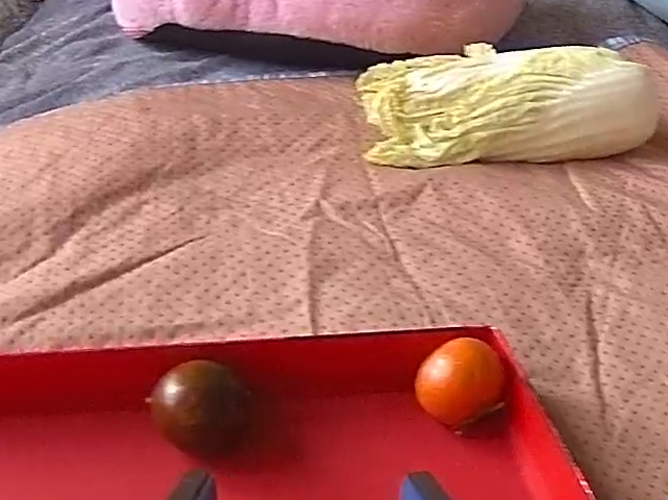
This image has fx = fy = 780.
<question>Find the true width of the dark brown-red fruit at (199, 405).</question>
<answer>4.1 cm</answer>
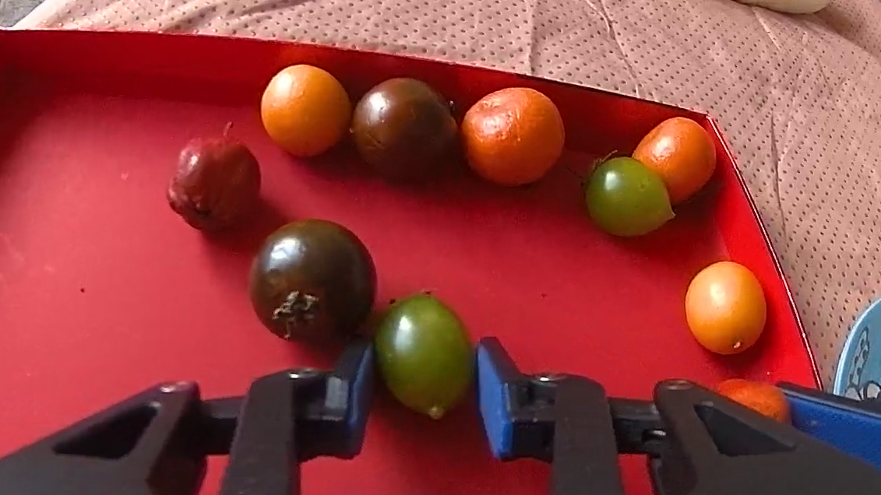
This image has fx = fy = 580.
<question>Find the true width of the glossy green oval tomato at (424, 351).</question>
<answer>2.9 cm</answer>
